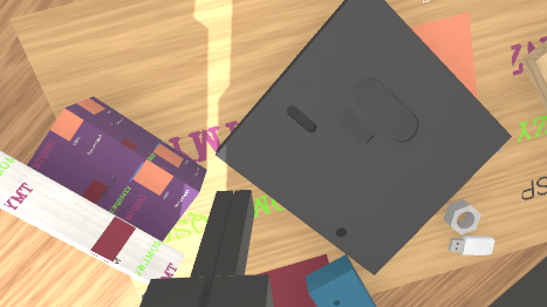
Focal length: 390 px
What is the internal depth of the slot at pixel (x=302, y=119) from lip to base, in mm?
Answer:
Around 10 mm
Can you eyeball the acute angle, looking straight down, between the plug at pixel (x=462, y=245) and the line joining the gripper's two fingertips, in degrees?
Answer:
Around 9 degrees
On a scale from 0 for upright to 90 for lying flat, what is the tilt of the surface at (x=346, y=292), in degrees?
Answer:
Around 90 degrees
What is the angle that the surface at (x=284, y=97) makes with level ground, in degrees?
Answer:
Around 0 degrees
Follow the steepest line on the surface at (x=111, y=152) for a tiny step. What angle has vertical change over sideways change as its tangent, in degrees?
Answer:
Around 0 degrees
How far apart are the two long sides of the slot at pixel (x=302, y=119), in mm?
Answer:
Around 8 mm
